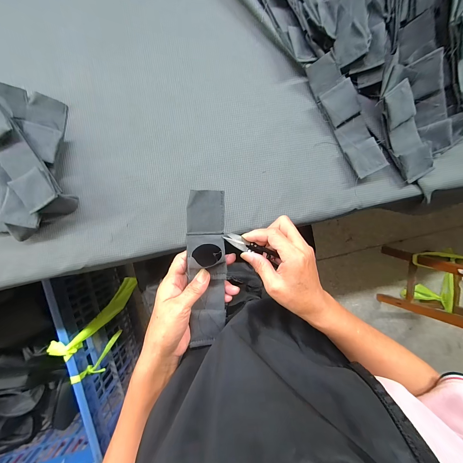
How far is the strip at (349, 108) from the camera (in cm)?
35.1
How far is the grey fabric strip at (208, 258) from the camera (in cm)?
26.5
